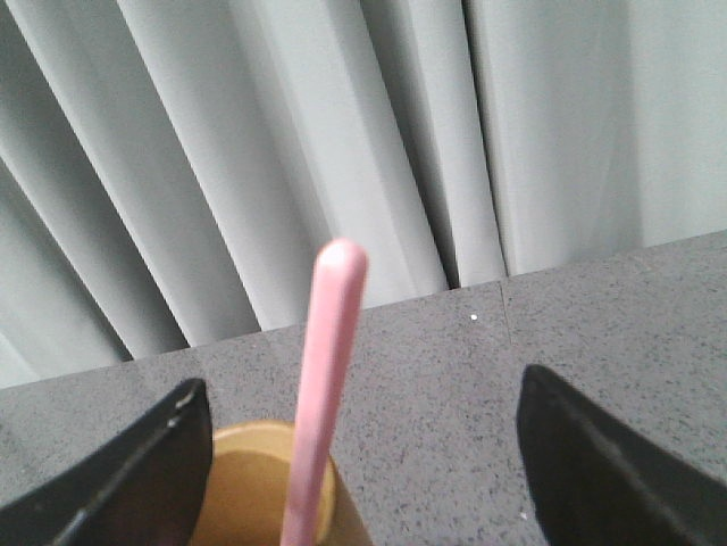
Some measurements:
**Less than 3.6 inches from the camera: is that where the holder at column 267, row 484 is? Return a boolean.**
false

**Is the surface at column 634, row 148 more distant from the camera than 10 inches? Return a boolean.**
true

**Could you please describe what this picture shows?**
A slim pink stick with a rounded tip stands in a tan, round holder on a speckled grey surface, between two dark gripper fingers and in front of pale, vertically folded material.

**Measure how far the pale pink chopstick at column 325, row 387 and the surface at column 110, row 251 are from each other. Answer in a sentence.**
The pale pink chopstick at column 325, row 387 and the surface at column 110, row 251 are 20.1 inches apart.

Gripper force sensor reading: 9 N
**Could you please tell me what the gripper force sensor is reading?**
The gripper force sensor is reading 9 N.

